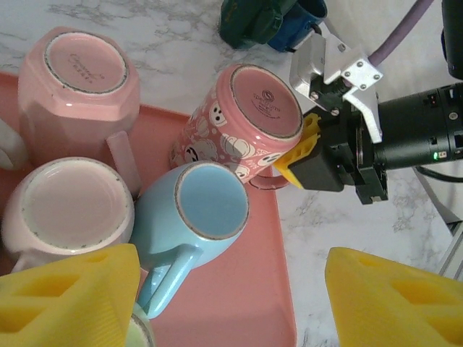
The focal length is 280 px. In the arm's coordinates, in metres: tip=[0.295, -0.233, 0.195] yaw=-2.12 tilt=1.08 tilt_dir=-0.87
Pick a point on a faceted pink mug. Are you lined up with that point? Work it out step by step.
Faceted pink mug: pixel (79, 79)
Going straight down, the gripper lands at: (122, 292)
Offset right in the picture ≈ -0.067 m
Offset up in the picture ≈ 0.108 m
Picture right, in the arm's axes = (cos(yaw), sin(yaw)) = (cos(-2.12), sin(-2.12)) = (-0.522, -0.853)
Picture up, in the arm's axes = (-sin(yaw), cos(yaw)) = (0.853, -0.522)
Move = offset right × picture right + offset up × picture up = -0.067 × (-0.522, -0.853) + 0.108 × (0.853, -0.522) = (0.127, 0.001) m
Target = tip + move = (0.295, -0.233) + (0.127, 0.001) = (0.422, -0.232) m
Distance to move = √(0.127² + 0.001²) = 0.127 m
Lined up (within 0.02 m)? 0.127 ≥ 0.02, so no
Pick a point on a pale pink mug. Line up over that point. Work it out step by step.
Pale pink mug: pixel (69, 206)
Going straight down, the gripper lands at: (122, 292)
Offset right in the picture ≈ -0.054 m
Offset up in the picture ≈ 0.033 m
Picture right, in the arm's axes = (cos(yaw), sin(yaw)) = (cos(-2.12), sin(-2.12)) = (-0.522, -0.853)
Picture up, in the arm's axes = (-sin(yaw), cos(yaw)) = (0.853, -0.522)
Move = offset right × picture right + offset up × picture up = -0.054 × (-0.522, -0.853) + 0.033 × (0.853, -0.522) = (0.056, 0.029) m
Target = tip + move = (0.295, -0.233) + (0.056, 0.029) = (0.351, -0.204) m
Distance to move = √(0.056² + 0.029²) = 0.063 m
Lined up already (within 0.02 m)? 0.063 ≥ 0.02, so no
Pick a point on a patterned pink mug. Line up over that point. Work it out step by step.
Patterned pink mug: pixel (239, 129)
Going straight down, the gripper lands at: (122, 292)
Offset right in the picture ≈ 0.039 m
Offset up in the picture ≈ 0.105 m
Picture right, in the arm's axes = (cos(yaw), sin(yaw)) = (cos(-2.12), sin(-2.12)) = (-0.522, -0.853)
Picture up, in the arm's axes = (-sin(yaw), cos(yaw)) = (0.853, -0.522)
Move = offset right × picture right + offset up × picture up = 0.039 × (-0.522, -0.853) + 0.105 × (0.853, -0.522) = (0.069, -0.088) m
Target = tip + move = (0.295, -0.233) + (0.069, -0.088) = (0.364, -0.321) m
Distance to move = √(0.069² + (-0.088)²) = 0.112 m
Lined up already (within 0.02 m)? 0.112 ≥ 0.02, so no
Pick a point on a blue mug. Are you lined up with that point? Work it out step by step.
Blue mug: pixel (210, 206)
Going straight down, the gripper lands at: (122, 292)
Offset right in the picture ≈ 0.027 m
Offset up in the picture ≈ 0.049 m
Picture right, in the arm's axes = (cos(yaw), sin(yaw)) = (cos(-2.12), sin(-2.12)) = (-0.522, -0.853)
Picture up, in the arm's axes = (-sin(yaw), cos(yaw)) = (0.853, -0.522)
Move = offset right × picture right + offset up × picture up = 0.027 × (-0.522, -0.853) + 0.049 × (0.853, -0.522) = (0.028, -0.049) m
Target = tip + move = (0.295, -0.233) + (0.028, -0.049) = (0.323, -0.282) m
Distance to move = √(0.028² + (-0.049)²) = 0.056 m
Lined up (within 0.02 m)? 0.056 ≥ 0.02, so no
